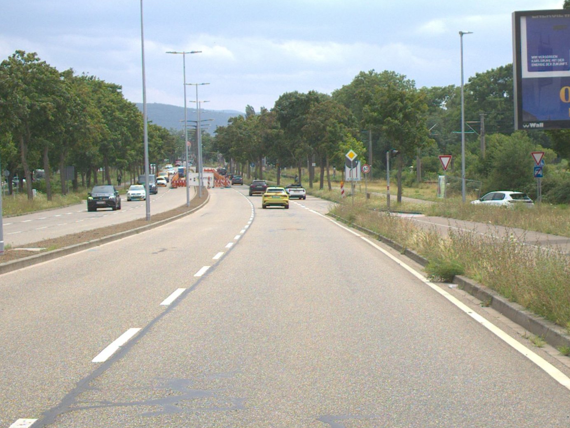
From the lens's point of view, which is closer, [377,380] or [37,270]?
[377,380]

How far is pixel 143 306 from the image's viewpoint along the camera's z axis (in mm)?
17195

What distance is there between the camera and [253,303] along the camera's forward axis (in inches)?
703

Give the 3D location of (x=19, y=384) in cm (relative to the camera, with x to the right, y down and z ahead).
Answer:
(-199, 126, 1057)

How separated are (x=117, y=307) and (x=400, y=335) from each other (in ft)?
14.5

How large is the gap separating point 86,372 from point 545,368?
3761 millimetres

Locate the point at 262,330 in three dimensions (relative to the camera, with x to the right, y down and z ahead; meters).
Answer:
(-0.23, 1.19, 14.56)

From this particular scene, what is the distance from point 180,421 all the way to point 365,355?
11.9ft

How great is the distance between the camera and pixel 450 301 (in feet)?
59.5

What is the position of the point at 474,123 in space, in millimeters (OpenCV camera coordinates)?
(8839, -4215, 65819)

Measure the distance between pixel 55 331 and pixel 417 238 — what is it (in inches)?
731

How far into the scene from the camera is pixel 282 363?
11.9 m

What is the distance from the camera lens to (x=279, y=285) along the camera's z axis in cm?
2098

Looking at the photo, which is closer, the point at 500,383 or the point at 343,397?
the point at 343,397

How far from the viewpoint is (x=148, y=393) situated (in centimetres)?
1023

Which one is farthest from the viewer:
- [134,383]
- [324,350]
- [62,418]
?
[324,350]

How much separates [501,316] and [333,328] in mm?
2379

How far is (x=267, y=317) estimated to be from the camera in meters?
15.9

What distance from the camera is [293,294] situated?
19.2 meters

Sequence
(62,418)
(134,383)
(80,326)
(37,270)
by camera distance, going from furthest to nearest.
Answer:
(37,270) → (80,326) → (134,383) → (62,418)

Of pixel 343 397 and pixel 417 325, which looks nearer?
pixel 343 397

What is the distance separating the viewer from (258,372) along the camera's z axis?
1130cm

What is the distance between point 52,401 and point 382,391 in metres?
2.39
